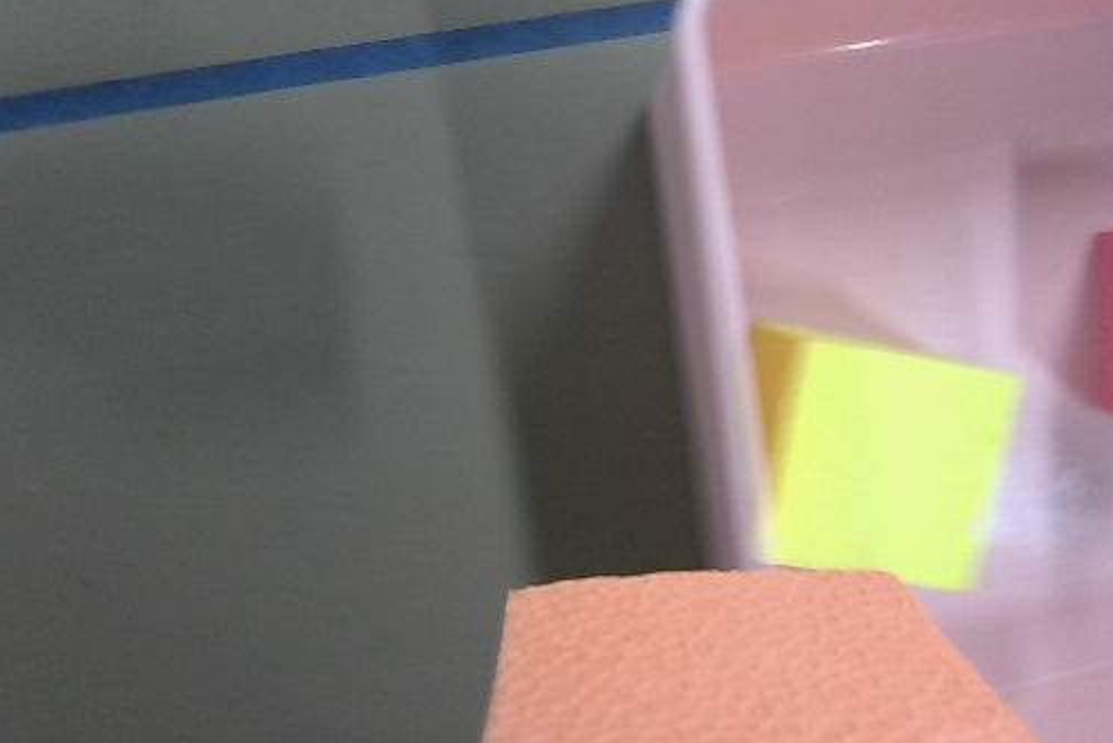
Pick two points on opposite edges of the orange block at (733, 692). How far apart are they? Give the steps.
Actual size ~ 5.4 cm
Opposite edges: (494, 692), (993, 692)
Size in the image = 993 - 494 = 499 px
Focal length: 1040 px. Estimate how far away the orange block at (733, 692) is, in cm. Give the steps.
Depth = focal length * actual size / size in the image = 1040 * 5.4 / 499 = 11.3 cm
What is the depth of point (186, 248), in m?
0.310
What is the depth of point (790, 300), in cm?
33.6
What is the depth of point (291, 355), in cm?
31.5
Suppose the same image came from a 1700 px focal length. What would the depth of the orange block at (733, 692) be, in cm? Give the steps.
Depth = focal length * actual size / size in the image = 1700 * 5.4 / 499 = 18.4 cm
